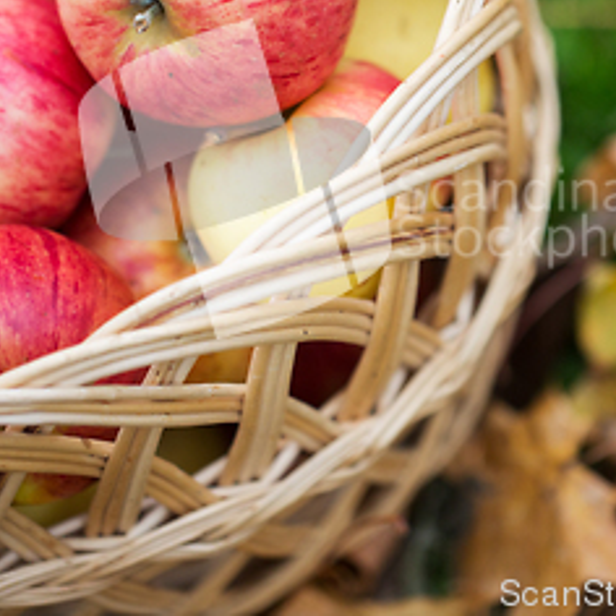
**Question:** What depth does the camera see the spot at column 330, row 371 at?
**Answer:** 0.291 meters

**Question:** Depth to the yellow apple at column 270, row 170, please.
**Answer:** 0.271 meters

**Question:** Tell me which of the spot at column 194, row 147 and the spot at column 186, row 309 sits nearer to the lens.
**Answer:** the spot at column 186, row 309

